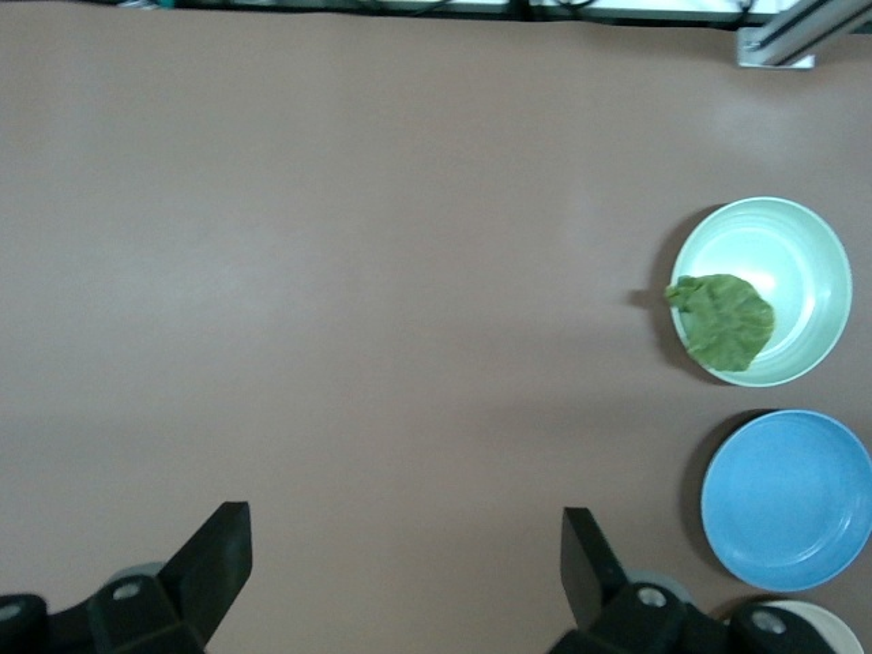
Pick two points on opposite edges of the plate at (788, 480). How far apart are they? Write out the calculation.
True size ≈ 19.6 cm
Edge pixels: (786, 410), (786, 590)
Size in the image = 590 − 410 = 180 px
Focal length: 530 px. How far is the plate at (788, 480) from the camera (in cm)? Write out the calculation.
Depth = focal length × true size / size in the image = 530 × 19.6 / 180 = 57.7 cm
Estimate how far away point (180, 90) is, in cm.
52.3
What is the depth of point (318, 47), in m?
0.530
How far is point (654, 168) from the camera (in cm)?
56.0
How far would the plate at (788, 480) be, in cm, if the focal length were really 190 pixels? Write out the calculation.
Depth = focal length × true size / size in the image = 190 × 19.6 / 180 = 20.7 cm
